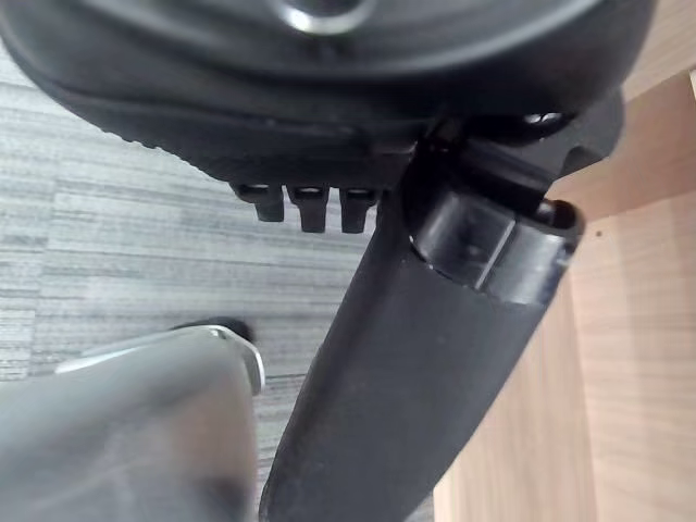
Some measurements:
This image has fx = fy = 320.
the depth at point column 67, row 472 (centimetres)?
Looks like 7.3 cm.
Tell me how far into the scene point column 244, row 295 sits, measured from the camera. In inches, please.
It's roughly 21.1 in from the lens.
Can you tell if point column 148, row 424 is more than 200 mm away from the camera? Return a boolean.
False
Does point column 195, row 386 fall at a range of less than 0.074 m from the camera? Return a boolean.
False
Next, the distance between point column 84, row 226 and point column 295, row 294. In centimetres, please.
It's about 31.6 cm.
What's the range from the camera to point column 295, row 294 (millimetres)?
Somewhere near 570 mm.
